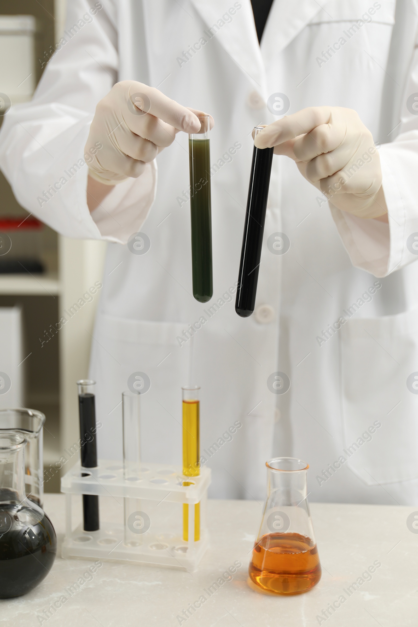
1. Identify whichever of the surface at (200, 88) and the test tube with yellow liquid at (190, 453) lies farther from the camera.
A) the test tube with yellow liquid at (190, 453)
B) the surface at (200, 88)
B)
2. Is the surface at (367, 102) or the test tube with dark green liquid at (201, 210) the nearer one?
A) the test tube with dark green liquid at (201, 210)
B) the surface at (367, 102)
A)
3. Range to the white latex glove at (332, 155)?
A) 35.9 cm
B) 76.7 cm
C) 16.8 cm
B)
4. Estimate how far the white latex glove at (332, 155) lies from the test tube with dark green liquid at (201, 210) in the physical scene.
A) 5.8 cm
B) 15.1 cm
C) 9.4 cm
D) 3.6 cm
B)
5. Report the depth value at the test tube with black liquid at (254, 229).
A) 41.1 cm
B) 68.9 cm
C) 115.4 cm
B)
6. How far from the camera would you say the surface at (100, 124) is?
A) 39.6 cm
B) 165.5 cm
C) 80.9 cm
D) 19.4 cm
C)
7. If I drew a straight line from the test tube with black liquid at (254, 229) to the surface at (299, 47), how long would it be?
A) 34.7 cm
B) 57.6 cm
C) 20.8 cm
A)
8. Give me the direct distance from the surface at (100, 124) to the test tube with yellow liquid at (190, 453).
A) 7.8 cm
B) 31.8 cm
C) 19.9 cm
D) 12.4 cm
B)
